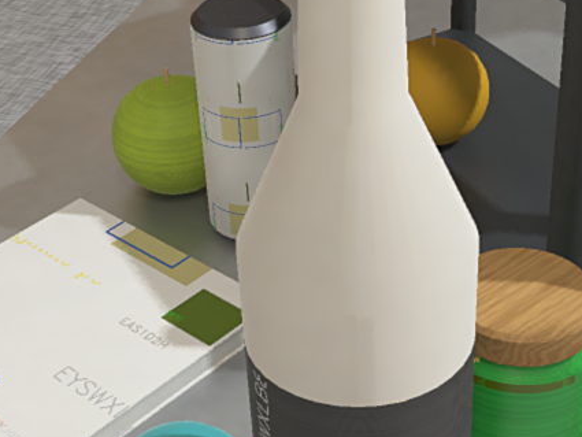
Prompt: In this picture, how far from the camera is the spot at [451, 160], in mm? Tell me briefly.
Response: About 753 millimetres from the camera.

Prompt: In this picture, how far from the camera is the jar at [530, 399], in mm? Tell me briefly.
Response: About 473 millimetres from the camera.

Prompt: In this picture, how far from the camera is the can at [241, 95], in mm? Tell me briefly.
Response: About 661 millimetres from the camera.

Prompt: In this picture, how far from the camera is the spot at [301, 319], in mm? Tell me briefly.
Response: About 376 millimetres from the camera.

Prompt: In this picture, how far from the camera is the spot at [93, 299], in mm? Tell me briefly.
Response: About 662 millimetres from the camera.

